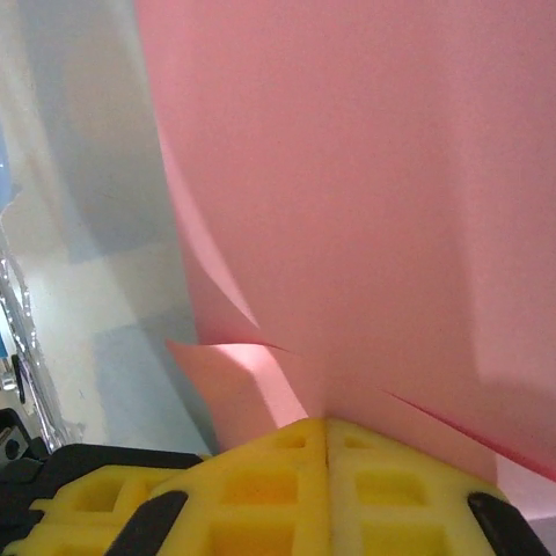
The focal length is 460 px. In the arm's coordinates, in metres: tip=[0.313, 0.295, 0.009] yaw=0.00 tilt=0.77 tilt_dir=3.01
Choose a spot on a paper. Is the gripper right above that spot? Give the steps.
Paper: at (417, 209)
Spot straight below the gripper: (328, 440)
Offset right in the picture ≈ 0.018 m
Offset up in the picture ≈ 0.052 m
Picture right, in the arm's axes = (cos(yaw), sin(yaw)) = (cos(0.00), sin(0.00)) = (1.000, 0.000)
Picture up, in the arm's axes = (-sin(yaw), cos(yaw)) = (0.000, 1.000)
Move = offset right * picture right + offset up * picture up = 0.018 * (1.000, 0.000) + 0.052 * (0.000, 1.000) = (0.018, 0.052) m
Goal = tip + move = (0.313, 0.295) + (0.018, 0.052) = (0.331, 0.347) m
Distance to move = sqrt(0.018^2 + 0.052^2) = 0.055 m
Lined up (within 0.02 m)? 0.055 >= 0.02, so no
